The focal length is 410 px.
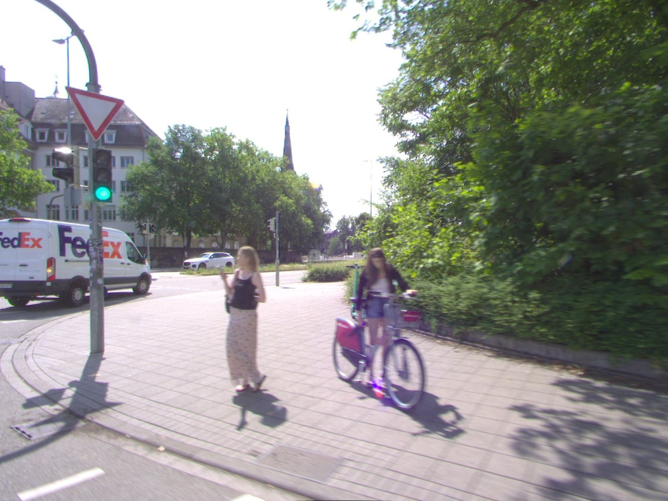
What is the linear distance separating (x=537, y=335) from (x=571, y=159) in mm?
2710

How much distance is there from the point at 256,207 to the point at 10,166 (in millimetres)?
26263

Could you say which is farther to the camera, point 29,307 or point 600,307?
point 29,307

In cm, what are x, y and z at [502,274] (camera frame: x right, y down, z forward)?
(276, 38, 664)

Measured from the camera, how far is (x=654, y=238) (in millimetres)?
4637

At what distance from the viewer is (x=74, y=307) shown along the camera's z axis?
1241 cm

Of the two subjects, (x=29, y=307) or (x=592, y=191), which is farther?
(x=29, y=307)

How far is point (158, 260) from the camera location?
46.2 m

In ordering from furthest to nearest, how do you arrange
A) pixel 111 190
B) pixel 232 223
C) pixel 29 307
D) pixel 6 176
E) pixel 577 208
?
pixel 232 223 → pixel 6 176 → pixel 29 307 → pixel 111 190 → pixel 577 208

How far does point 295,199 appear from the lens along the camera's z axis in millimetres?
63570

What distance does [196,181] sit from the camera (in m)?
46.6

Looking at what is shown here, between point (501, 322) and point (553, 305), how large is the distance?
734 mm

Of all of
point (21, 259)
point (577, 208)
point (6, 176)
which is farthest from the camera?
point (6, 176)

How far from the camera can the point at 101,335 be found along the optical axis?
6683 mm

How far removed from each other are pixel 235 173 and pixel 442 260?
1959 inches

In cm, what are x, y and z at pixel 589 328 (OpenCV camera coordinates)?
(312, 92, 493)

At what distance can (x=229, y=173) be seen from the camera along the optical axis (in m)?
59.3

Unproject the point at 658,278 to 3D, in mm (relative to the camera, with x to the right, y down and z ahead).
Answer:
(3640, 304, 4530)

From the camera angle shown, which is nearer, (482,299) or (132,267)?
(482,299)

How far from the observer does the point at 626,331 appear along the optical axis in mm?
4714

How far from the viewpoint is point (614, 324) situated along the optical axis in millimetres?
4722

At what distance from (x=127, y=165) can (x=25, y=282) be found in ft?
161

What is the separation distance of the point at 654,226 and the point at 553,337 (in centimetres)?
169
